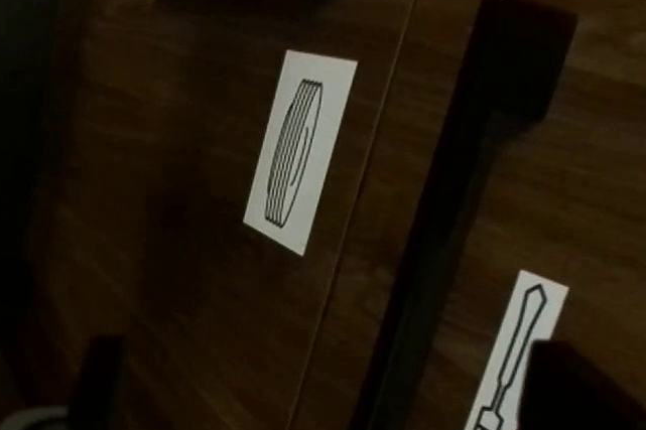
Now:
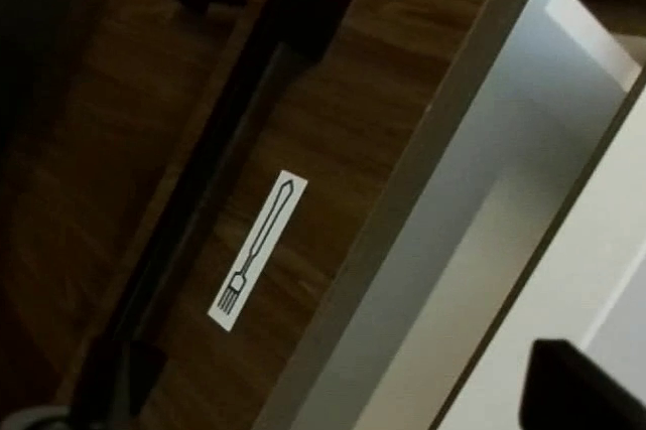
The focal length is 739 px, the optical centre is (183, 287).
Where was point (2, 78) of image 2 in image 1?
[10, 112]
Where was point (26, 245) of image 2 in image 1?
[63, 298]
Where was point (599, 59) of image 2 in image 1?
out of view
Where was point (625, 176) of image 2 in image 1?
out of view
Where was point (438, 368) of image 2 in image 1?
hidden
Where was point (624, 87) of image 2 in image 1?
out of view
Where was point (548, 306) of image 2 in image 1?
out of view
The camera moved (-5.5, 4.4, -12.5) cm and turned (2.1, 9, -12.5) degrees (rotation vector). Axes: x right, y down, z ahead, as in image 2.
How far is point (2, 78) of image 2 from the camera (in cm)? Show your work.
In image 1: (10, 112)
Lens distortion: small
Without the rotation = (10, 112) rotated by (-2.1, -9, 12.5) degrees = (-73, 85)
Parallax in x = -73 - 2 = -75 px
Pixels from centre = -73 - 183 = -256 px
Depth = (focal length · move right - pixels from centre · move ahead) / parallax = (739 · (-5.5) - (-256) · (-12.5)) / (-75) = (-4064.5 - 3200) / (-75) = -7264.5 / (-75) = 96.9 cm
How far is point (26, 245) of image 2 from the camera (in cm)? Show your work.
In image 1: (63, 298)
Lens distortion: small
Without the rotation = (63, 298) rotated by (-2.1, -9, 12.5) degrees = (-62, 286)
Parallax in x = -62 - 26 = -88 px
Pixels from centre = -62 - 183 = -245 px
Depth = (focal length · move right - pixels from centre · move ahead) / parallax = (739 · (-5.5) - (-245) · (-12.5)) / (-88) = (-4064.5 - 3062.5) / (-88) = -7127 / (-88) = 81.0 cm
